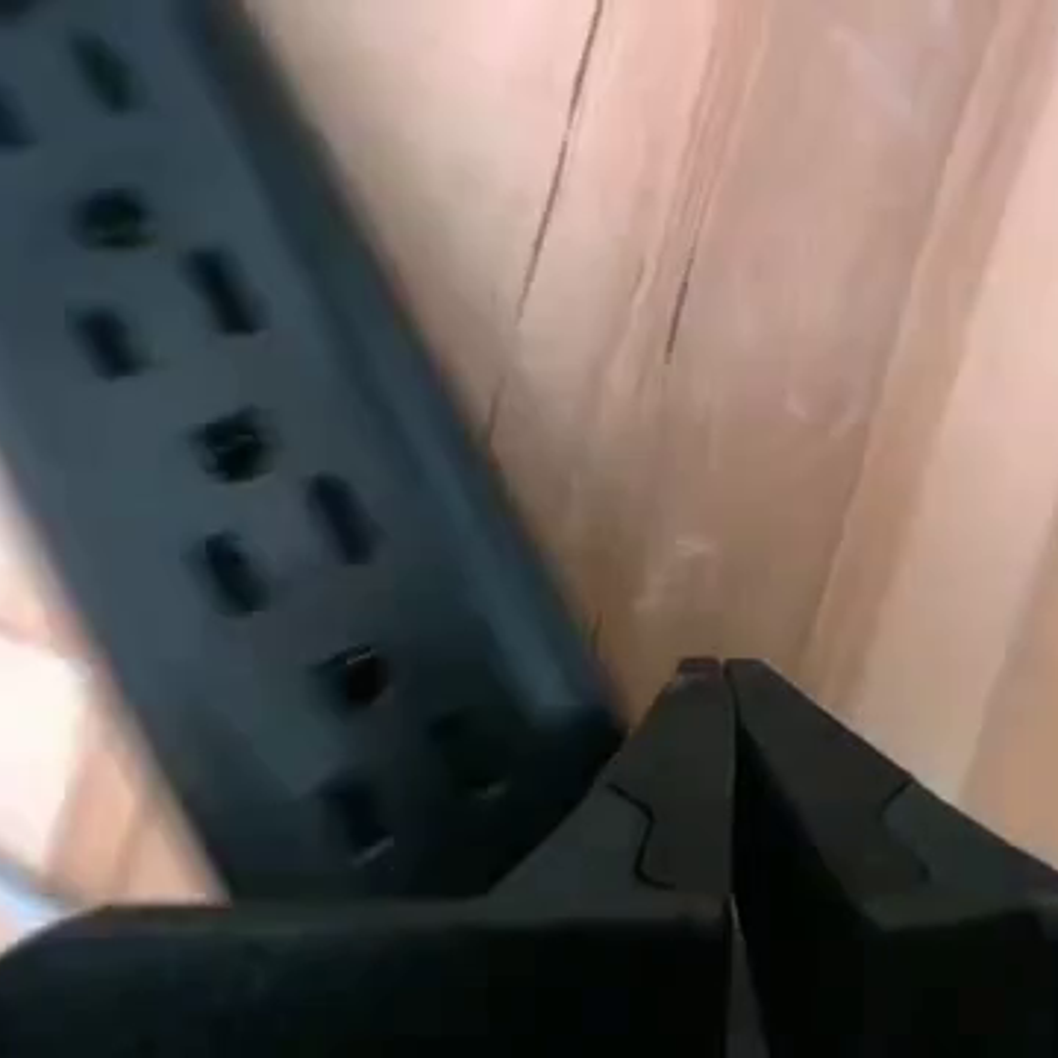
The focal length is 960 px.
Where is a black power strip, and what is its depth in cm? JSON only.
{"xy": [339, 636], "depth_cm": 10.5}
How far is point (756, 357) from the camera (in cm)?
12.9
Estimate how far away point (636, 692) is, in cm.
13.4
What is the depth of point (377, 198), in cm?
13.4
